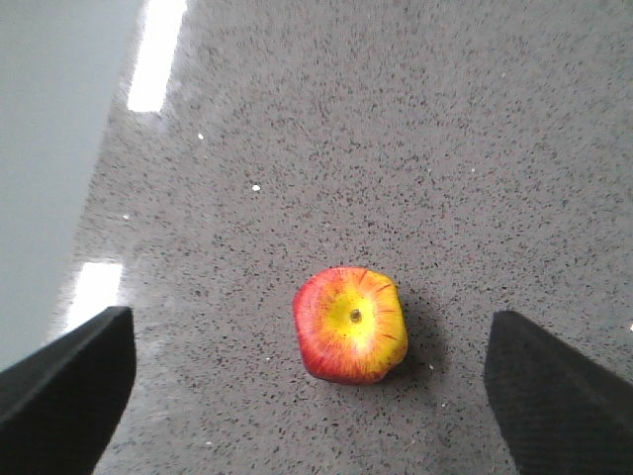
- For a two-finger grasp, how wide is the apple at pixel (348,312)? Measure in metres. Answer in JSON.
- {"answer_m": 0.058}
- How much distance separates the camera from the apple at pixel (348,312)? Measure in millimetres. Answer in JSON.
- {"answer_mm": 273}
